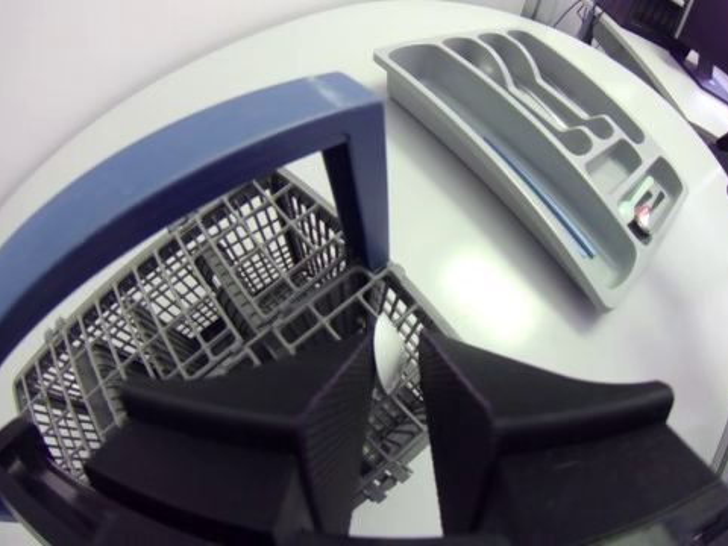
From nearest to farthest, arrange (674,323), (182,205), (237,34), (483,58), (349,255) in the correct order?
(182,205), (349,255), (674,323), (483,58), (237,34)

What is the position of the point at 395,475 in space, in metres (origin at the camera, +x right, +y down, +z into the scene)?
(0.010, 0.074, 0.109)

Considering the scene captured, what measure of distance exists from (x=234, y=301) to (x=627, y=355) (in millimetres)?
317

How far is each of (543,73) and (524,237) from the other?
0.319 metres

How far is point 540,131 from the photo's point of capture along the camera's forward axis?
28.8cm

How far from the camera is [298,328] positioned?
133mm

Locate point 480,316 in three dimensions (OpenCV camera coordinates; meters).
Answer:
(0.091, 0.035, 0.261)

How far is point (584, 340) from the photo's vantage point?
0.249 metres

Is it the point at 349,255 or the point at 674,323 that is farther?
the point at 674,323

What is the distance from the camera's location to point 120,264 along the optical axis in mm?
274

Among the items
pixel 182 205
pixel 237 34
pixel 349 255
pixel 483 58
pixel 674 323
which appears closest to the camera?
pixel 182 205

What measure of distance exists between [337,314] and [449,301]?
153 mm

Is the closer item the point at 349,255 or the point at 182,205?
the point at 182,205

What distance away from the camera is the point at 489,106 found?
1.077 feet

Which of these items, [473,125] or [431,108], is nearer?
[431,108]

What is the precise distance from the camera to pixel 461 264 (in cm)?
28.0

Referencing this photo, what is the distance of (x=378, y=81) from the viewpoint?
388mm

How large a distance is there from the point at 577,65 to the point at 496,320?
400 mm

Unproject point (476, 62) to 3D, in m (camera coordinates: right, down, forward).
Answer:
(0.144, -0.275, 0.372)

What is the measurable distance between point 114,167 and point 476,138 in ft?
0.940

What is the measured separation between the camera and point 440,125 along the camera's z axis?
315 millimetres

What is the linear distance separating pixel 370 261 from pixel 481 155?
0.197 m

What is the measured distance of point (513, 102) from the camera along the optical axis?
0.301 meters
